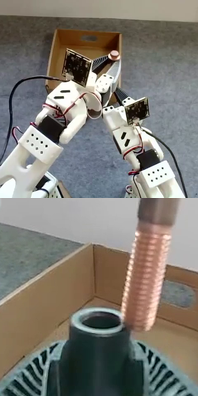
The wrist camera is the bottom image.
Query: Please tell me the depth of the point at (143,265) as seen from the camera. I need it in mm. Leave out the unit.
Result: 100
Query: Of the sleeve seen at (95,383) and the box seen at (7,325), which sits deeper in the scene?
Result: box
Query: please estimate depth for the point at (99,262)
I need it in mm. Leave out the unit.
Result: 369
Query: Okay, the point at (30,286) versus the point at (132,383): which one's closer to the camera?
Result: point at (132,383)
Query: Along the viewing direction, how far away is the point at (142,245)? I need it in mm. Leave out the unit.
Result: 99
